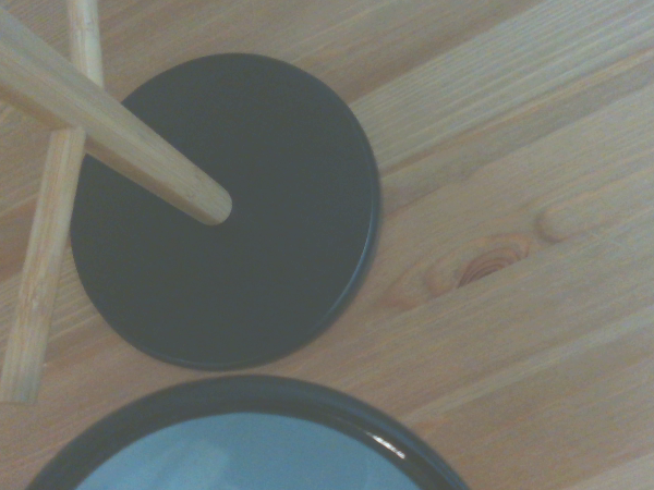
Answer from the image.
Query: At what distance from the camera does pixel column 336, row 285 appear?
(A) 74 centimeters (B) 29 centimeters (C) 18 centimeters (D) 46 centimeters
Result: B
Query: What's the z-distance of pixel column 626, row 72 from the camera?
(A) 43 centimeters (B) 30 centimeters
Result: B
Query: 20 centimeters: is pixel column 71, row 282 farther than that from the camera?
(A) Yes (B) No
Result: A
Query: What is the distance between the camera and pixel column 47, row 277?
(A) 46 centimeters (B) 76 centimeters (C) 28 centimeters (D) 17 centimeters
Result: D
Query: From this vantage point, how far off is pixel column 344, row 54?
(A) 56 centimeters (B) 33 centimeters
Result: B
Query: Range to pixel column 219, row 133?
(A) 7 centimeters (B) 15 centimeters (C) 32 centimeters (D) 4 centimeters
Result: C
